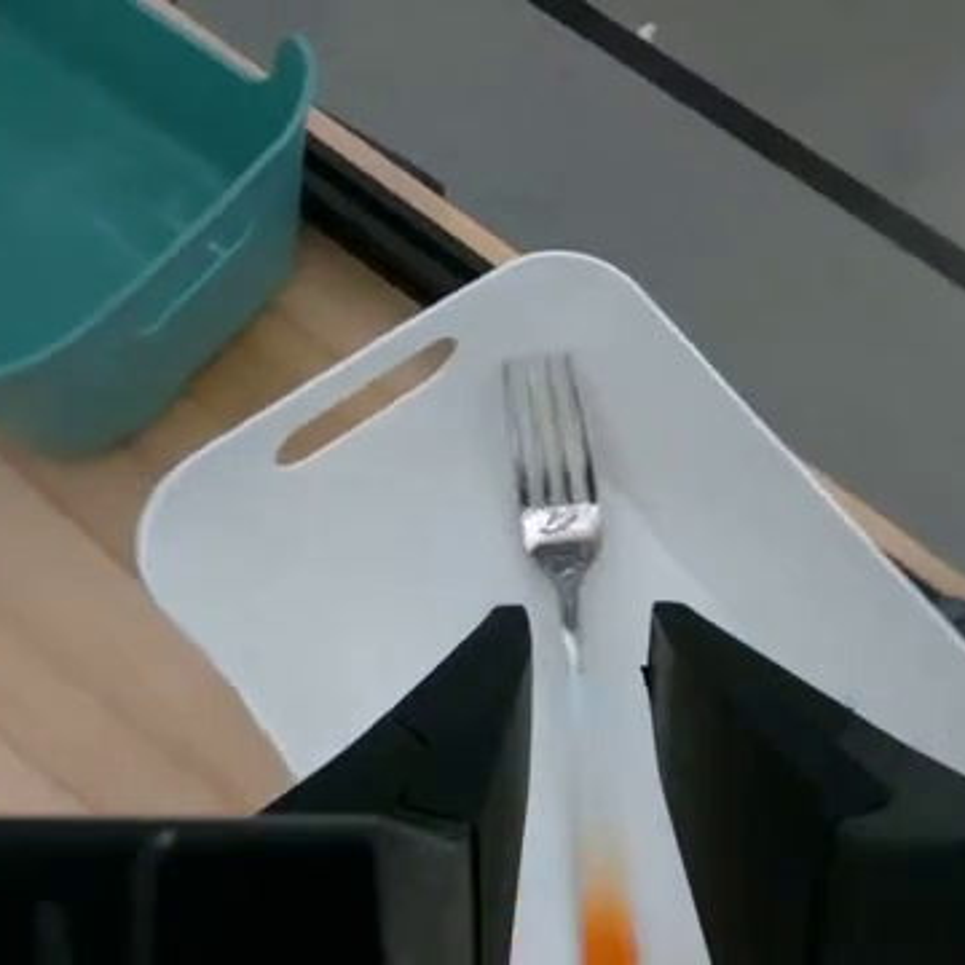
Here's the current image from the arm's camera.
- tool tip to the orange handle located at (596, 899): 6.2 inches
- tool tip to the orange-handled fork located at (553, 510): 6.2 inches
- tool tip to the white bin located at (738, 537): 6.1 inches
